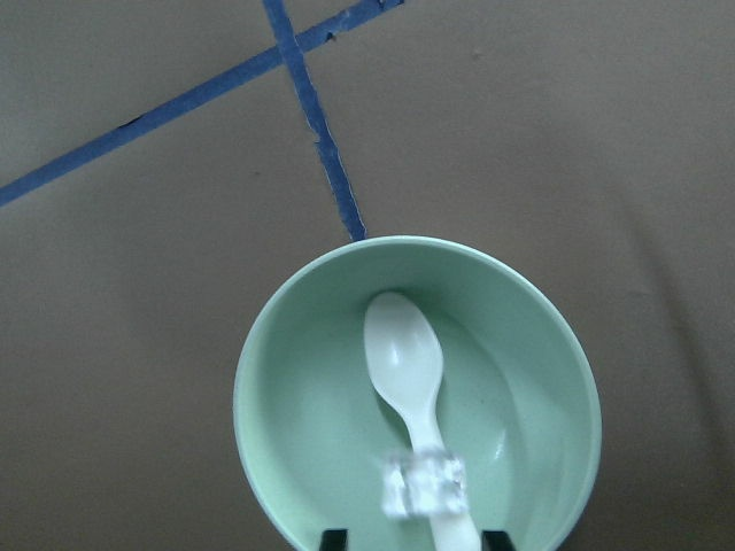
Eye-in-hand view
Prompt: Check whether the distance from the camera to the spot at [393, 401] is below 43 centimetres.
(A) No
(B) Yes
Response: (B) Yes

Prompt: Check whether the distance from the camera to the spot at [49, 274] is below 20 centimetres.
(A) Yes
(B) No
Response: (B) No

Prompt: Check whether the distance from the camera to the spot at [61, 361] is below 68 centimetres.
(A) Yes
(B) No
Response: (A) Yes

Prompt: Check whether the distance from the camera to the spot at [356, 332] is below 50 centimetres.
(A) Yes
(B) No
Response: (A) Yes

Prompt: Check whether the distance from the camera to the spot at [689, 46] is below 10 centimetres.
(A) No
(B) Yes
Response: (A) No

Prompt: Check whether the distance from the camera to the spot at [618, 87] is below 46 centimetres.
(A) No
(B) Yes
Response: (B) Yes

